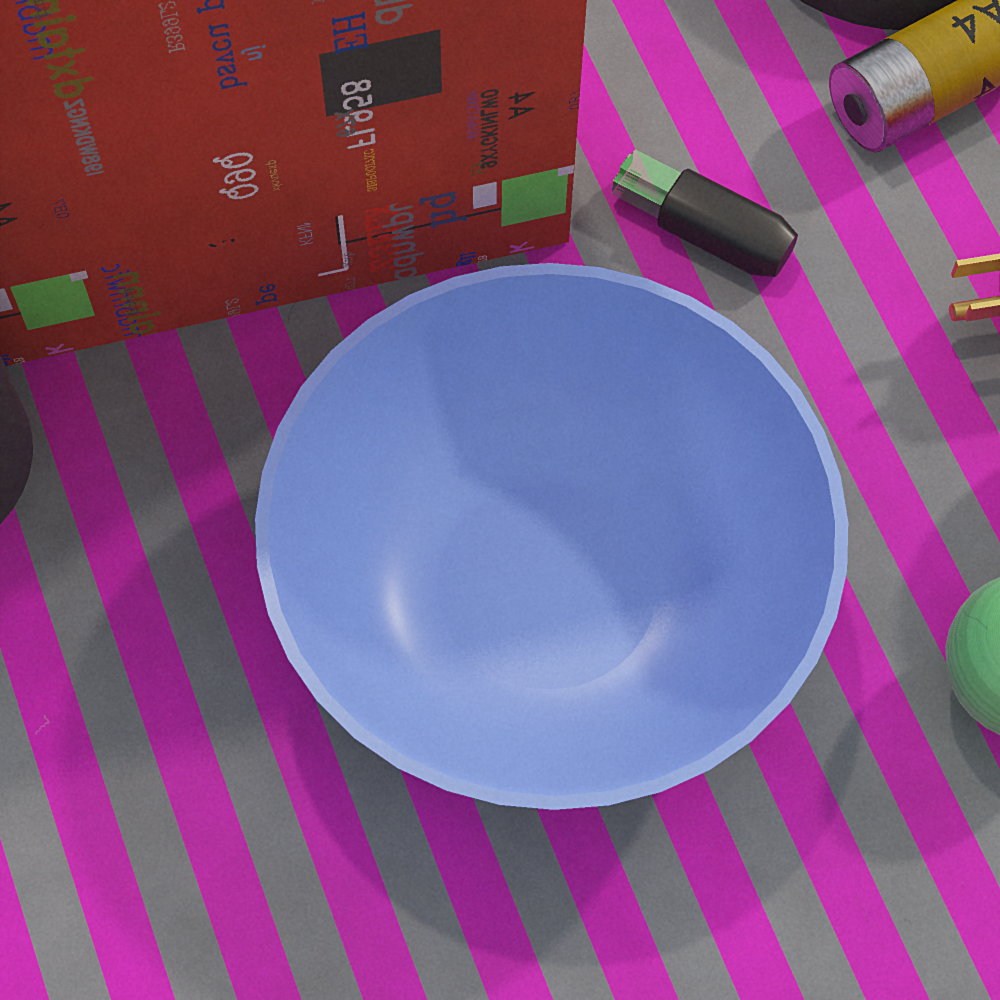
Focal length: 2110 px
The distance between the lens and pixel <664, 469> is 52.3 cm.
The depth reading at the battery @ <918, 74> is 55.2 cm.
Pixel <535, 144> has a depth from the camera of 51.1 cm.
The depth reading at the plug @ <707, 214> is 54.7 cm.
